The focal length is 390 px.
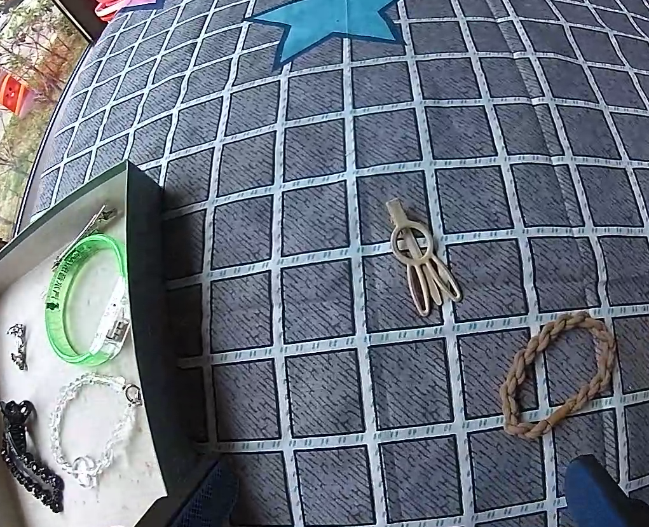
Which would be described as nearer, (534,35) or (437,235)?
(437,235)

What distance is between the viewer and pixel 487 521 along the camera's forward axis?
0.439 feet

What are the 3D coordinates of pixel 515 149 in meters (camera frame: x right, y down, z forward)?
(0.097, -0.065, 0.186)

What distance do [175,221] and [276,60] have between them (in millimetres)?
128

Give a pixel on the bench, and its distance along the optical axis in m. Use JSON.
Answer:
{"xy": [458, 131], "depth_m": 0.198}

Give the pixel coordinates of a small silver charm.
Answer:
(20,351)

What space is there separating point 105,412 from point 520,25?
360 mm

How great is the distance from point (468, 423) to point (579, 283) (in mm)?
86

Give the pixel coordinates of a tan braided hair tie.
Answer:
(556, 376)

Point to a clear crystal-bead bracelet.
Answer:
(93,429)

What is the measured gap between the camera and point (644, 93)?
18.5 centimetres

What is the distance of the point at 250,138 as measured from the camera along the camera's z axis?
226 mm

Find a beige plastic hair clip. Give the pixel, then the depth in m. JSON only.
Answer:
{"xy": [420, 262], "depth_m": 0.174}

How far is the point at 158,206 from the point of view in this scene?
222 mm

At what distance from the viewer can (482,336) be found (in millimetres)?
161

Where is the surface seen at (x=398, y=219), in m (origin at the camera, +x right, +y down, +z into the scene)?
(0.033, -0.021, 0.179)

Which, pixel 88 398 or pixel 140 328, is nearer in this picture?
pixel 140 328

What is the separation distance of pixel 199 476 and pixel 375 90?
0.212 m

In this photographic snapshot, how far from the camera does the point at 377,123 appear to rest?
0.209 m

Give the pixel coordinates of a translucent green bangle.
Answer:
(89, 303)

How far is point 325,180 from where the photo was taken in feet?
0.670

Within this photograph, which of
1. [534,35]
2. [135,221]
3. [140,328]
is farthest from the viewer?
[534,35]

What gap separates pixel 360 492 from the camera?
0.151 meters
